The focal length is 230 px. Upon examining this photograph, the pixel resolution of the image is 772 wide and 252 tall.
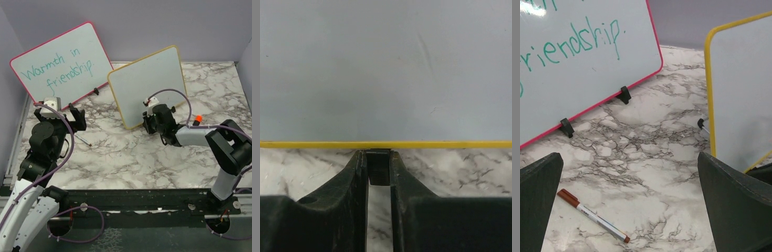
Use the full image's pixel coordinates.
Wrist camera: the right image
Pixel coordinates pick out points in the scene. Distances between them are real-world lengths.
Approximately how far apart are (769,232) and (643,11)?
0.520 metres

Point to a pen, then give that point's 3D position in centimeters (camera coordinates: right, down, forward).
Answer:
(594, 216), at (-8.3, 14.6, 36.1)

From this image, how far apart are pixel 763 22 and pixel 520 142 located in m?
0.432

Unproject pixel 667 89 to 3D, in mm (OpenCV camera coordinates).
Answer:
(54, -92, 574)

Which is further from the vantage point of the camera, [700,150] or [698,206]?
[700,150]

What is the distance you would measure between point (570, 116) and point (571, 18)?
0.180 meters

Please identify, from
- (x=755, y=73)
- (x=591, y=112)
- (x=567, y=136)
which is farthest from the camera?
(x=591, y=112)

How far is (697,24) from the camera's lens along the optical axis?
2.107 ft

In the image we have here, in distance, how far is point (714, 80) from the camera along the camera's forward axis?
312 mm

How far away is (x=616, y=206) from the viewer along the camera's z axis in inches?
15.20

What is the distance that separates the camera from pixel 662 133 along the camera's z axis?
493 millimetres

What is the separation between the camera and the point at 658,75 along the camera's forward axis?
0.597 metres

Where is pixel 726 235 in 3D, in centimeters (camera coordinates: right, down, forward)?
(3.6, 4.9, 10.1)

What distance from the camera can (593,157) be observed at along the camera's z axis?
0.429 metres

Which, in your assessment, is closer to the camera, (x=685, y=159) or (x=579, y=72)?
(x=579, y=72)

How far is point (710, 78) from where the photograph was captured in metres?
0.306

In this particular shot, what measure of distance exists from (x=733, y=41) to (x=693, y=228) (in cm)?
30.5

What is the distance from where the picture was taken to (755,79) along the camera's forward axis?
366 mm
